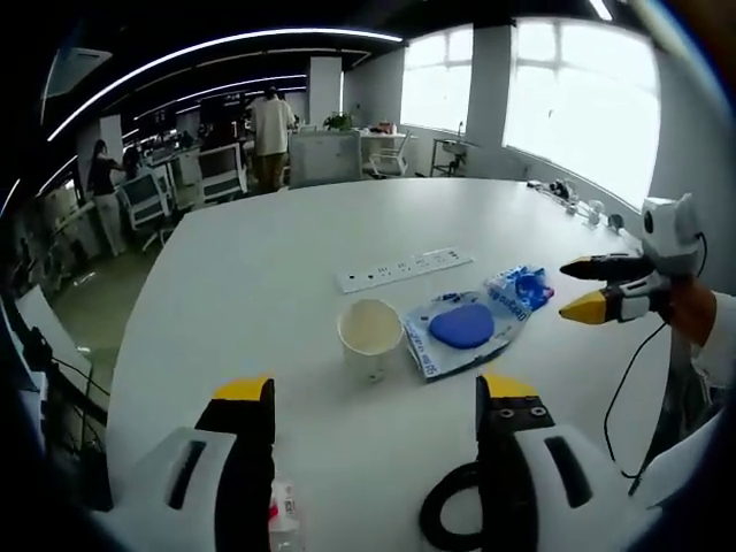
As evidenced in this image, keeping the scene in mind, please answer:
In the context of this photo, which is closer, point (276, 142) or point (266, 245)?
point (266, 245)

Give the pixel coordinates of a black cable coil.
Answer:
(443, 523)

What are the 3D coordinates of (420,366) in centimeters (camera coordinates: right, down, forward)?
(5.4, 11.1, 27.3)

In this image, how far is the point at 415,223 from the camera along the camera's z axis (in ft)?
2.045

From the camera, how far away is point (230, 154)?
172.3cm

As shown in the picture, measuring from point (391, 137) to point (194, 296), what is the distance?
3199 millimetres

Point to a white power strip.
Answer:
(403, 268)

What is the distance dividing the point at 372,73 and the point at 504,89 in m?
3.710

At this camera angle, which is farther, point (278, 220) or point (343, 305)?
point (278, 220)

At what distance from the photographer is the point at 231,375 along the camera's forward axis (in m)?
0.255

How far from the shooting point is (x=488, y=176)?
2574mm

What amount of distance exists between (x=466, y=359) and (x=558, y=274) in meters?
0.395

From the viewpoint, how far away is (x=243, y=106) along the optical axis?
7.089 ft

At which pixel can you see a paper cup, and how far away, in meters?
(370, 334), 0.276 meters

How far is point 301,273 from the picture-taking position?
1.425ft

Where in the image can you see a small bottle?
(282, 518)

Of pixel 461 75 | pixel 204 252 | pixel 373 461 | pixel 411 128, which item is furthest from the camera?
pixel 411 128

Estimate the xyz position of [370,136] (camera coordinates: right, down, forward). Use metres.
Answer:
(-0.056, -1.837, 2.873)

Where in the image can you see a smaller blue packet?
(518, 288)

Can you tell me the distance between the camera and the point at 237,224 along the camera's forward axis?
0.597 m

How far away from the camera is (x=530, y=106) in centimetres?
170.9

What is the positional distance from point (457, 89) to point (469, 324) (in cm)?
360.0
